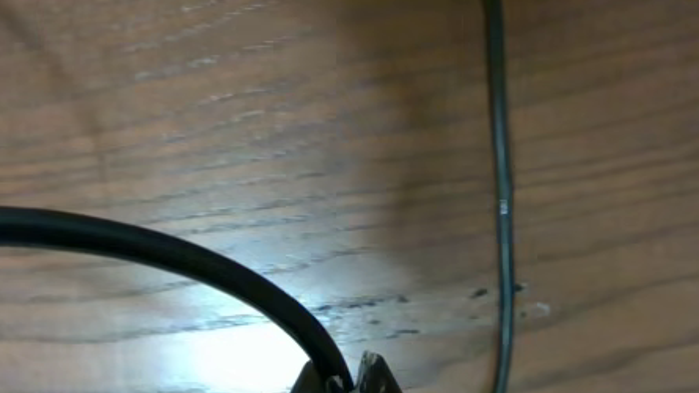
**Question:** Depth estimate for the point at <542, 242>, please. Use cm.
**Answer:** 16.9

**Question:** Where along the depth axis is the point at <275, 117>, counting from the camera, in cm?
**Answer:** 15.7

**Question:** In this picture, how far from the camera is the point at <175, 151>, in cm?
**Answer:** 15.9

**Question:** i need the depth for the point at <434, 71>
Use cm.
**Answer:** 15.4

